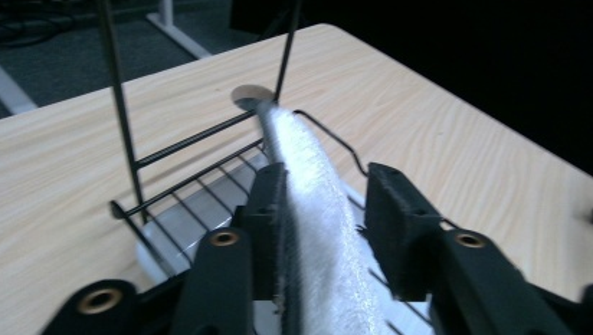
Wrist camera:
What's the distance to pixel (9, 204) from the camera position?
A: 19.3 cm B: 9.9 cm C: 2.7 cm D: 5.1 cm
A
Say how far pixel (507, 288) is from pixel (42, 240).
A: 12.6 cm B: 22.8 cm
B
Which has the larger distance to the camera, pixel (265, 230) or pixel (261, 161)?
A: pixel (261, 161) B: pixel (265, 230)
A
